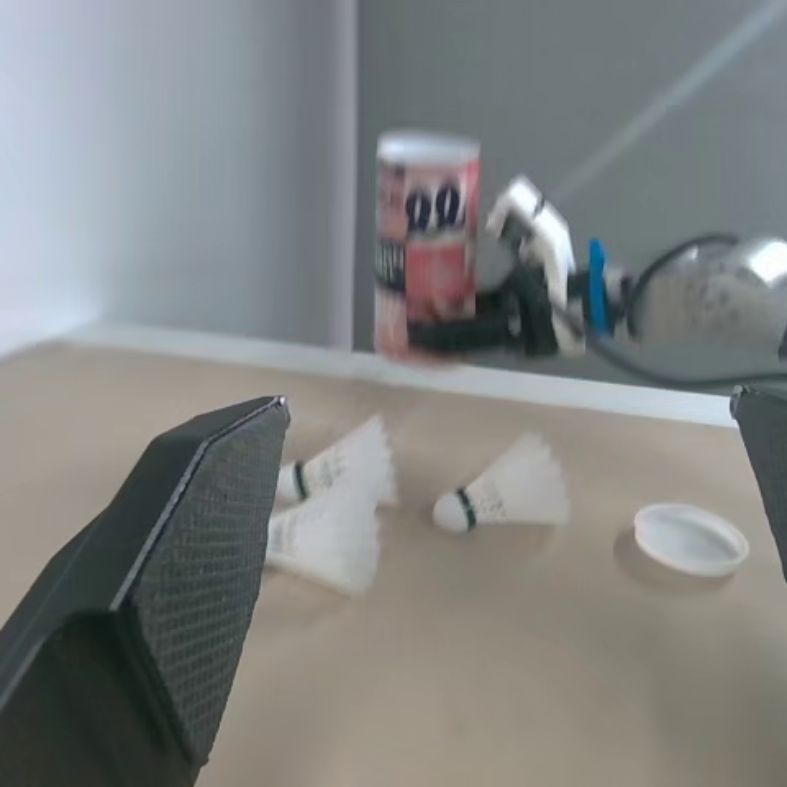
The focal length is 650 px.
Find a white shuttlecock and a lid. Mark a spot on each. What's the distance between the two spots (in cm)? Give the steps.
White shuttlecock: pixel (518, 491), depth: about 38.7 cm
Lid: pixel (691, 540), depth: about 38.4 cm
Difference in the image plane: about 10.7 cm
Depth difference = 38.7 - 38.4 = 0.3 cm
Total distance = sqrt(difference in the image plane^2 + depth difference^2) = sqrt(10.7^2 + 0.3^2) = 10.7 cm
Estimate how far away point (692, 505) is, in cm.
42.4
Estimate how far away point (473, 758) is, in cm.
24.2
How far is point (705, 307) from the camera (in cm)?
39.0
